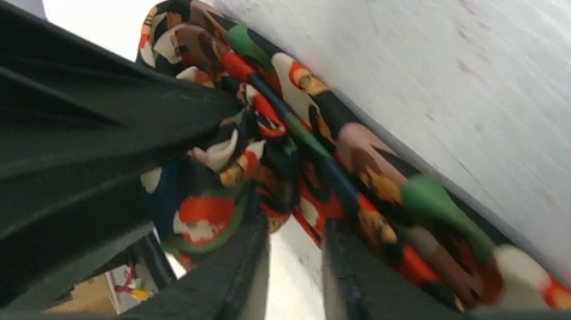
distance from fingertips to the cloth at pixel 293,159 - 19 millimeters.
